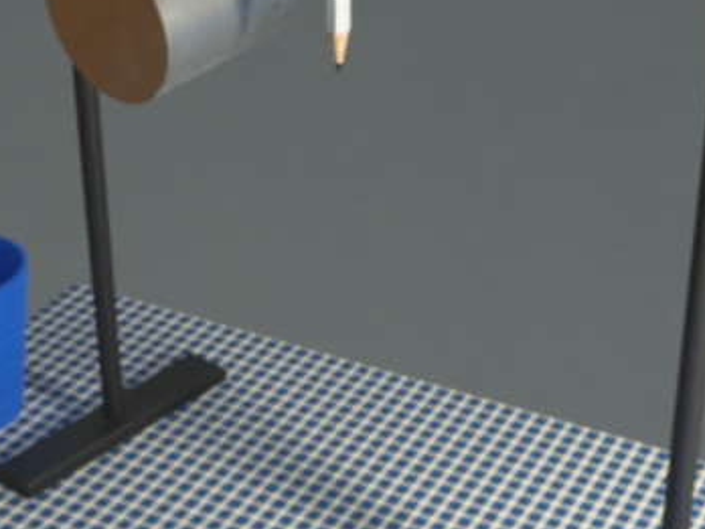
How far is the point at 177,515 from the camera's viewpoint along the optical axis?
0.963m

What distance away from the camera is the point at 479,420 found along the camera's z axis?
41.05 inches

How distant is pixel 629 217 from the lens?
2851 millimetres

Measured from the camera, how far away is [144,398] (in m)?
1.044

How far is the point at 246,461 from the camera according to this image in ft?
3.306

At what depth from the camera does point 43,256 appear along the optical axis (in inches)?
107.92
